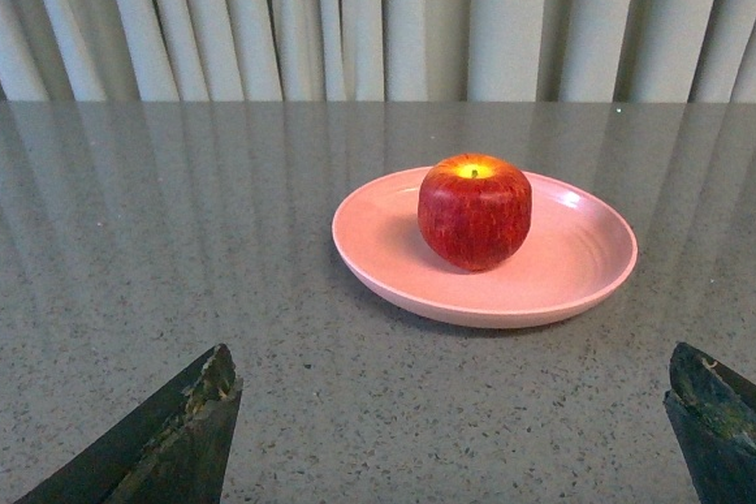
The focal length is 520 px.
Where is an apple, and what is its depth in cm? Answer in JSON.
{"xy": [476, 196], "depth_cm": 29.8}
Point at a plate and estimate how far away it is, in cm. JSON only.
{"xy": [577, 254], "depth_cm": 35.0}
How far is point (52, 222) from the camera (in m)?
0.404
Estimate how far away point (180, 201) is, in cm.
43.8
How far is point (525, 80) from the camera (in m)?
0.706
